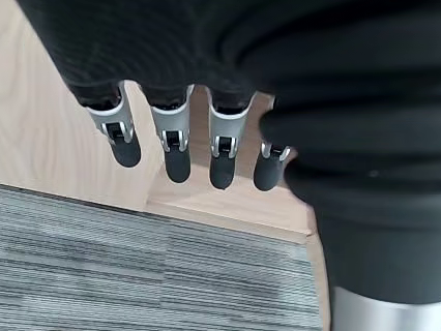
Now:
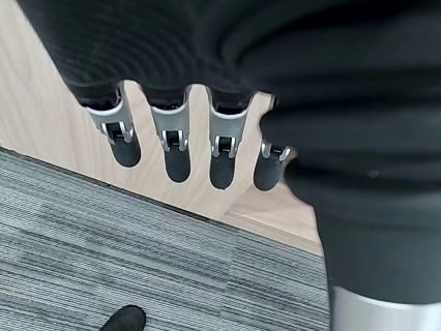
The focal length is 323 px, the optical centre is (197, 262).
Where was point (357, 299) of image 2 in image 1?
on the gripper
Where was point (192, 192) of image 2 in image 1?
[104, 185]
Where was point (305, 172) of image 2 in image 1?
on the gripper
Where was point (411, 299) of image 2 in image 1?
on the gripper
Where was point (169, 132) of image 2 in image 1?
on the gripper
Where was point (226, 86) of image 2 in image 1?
on the gripper
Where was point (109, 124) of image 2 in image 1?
on the gripper
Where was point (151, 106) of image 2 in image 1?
on the gripper
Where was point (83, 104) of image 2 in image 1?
on the gripper
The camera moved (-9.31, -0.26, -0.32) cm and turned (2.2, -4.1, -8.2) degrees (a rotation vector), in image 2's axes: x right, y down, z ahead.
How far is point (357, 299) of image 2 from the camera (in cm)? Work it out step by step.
In image 1: it moves with the camera, so can't triangulate
Depth ≈ 7.0 cm
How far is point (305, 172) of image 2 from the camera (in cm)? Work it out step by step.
In image 1: it moves with the camera, so can't triangulate
Depth ≈ 6.5 cm
